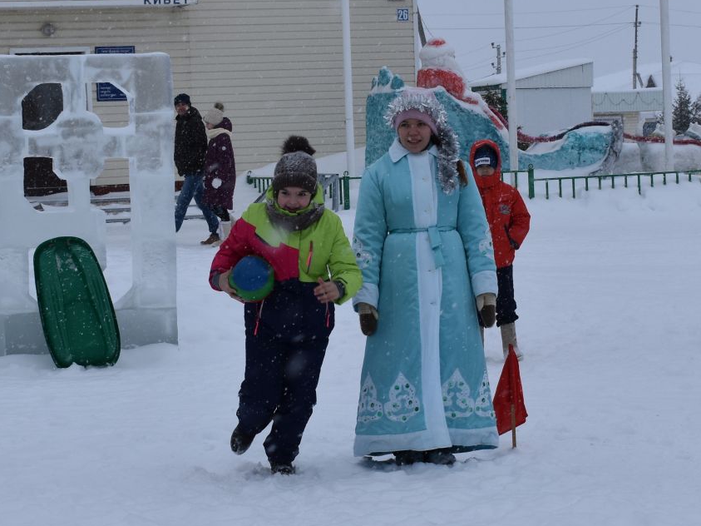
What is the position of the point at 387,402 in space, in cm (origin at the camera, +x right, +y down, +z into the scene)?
(15, 56, 710)

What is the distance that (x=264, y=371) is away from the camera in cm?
701

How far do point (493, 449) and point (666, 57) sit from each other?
1853cm

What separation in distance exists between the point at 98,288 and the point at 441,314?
362 cm

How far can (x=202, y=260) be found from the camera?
16.5 meters

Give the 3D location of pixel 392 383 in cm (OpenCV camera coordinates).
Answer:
(17, 48, 710)

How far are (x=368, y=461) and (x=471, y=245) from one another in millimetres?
993

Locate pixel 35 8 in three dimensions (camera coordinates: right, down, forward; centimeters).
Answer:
(-451, -363, 2547)

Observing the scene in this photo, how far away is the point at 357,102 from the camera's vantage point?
88.5ft

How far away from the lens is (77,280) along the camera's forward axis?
1026 centimetres

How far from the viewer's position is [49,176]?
25.1 metres

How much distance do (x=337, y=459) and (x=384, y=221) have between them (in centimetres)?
105

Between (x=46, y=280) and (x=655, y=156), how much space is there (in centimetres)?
1949

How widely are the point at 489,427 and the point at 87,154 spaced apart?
408cm

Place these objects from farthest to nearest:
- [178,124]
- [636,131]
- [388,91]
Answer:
[636,131] > [388,91] > [178,124]

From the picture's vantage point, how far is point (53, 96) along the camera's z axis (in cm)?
2637

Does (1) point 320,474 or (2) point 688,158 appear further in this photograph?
(2) point 688,158

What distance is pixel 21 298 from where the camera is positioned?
1045cm

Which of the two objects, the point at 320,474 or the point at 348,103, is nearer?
the point at 320,474

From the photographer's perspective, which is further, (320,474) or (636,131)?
(636,131)

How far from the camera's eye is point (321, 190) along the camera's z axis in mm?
7540

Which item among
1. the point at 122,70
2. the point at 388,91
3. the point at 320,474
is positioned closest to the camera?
the point at 320,474

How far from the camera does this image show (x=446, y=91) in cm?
1656
